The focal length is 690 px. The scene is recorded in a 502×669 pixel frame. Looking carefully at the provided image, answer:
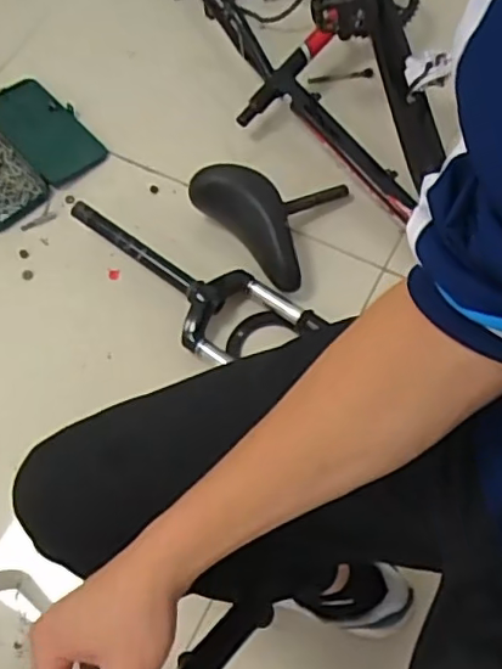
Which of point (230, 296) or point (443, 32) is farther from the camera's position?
point (443, 32)

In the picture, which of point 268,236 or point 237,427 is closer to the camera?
point 237,427

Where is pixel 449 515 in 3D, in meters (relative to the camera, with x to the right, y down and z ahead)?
(0.123, 0.112, 0.452)

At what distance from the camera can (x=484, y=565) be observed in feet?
1.466

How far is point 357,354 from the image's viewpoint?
1.228 feet

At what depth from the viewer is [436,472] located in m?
0.451

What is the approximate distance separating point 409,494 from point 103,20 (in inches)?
44.63

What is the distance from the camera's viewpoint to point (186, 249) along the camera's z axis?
42.05 inches

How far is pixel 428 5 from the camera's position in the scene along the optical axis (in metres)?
1.264

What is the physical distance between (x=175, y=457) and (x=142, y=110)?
1.061m

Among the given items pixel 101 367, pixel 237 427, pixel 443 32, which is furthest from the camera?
pixel 443 32

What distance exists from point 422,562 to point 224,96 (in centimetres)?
115.4

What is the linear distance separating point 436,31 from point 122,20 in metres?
0.584

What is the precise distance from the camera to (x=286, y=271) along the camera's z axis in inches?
40.02

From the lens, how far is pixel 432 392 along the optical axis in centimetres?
36.2

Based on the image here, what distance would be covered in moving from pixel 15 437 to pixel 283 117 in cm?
66.8

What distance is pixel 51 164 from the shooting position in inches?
43.86

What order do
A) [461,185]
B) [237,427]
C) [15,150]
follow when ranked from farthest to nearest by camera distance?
[15,150] → [237,427] → [461,185]

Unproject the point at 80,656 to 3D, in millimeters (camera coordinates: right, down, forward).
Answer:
(-98, 183, 400)

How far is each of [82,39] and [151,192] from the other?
38.8 centimetres

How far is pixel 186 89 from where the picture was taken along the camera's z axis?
1.394 m

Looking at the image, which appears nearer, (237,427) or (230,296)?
(237,427)

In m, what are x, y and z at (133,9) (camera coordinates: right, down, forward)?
(-0.223, -0.615, 1.266)
